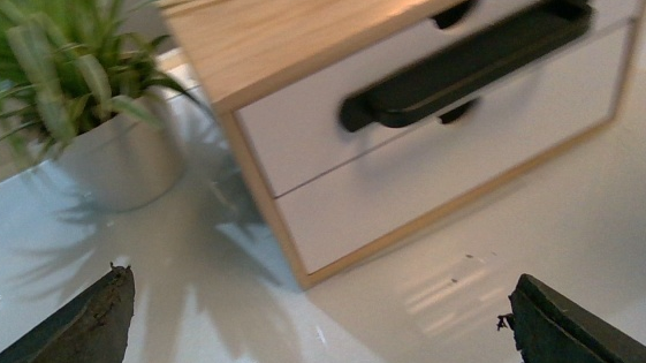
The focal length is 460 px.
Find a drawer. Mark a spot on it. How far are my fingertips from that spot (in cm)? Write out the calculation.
Where the fingertips would meet: pixel (317, 286), depth ≈ 10.2 cm
Drawer: pixel (557, 97), depth ≈ 39.5 cm
Forward = object depth - fingertip depth = 39.5 - 10.2 = 29.3 cm
Right of the fingertips ≈ 23.5 cm
Down from the fingertips ≈ -10.1 cm
Straight-line distance = √(forward² + right² + down²) = √(29.3² + 23.5² + (-10.1)²) = 38.9 cm
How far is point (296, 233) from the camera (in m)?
0.369
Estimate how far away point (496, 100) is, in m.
0.368
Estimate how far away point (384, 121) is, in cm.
30.0
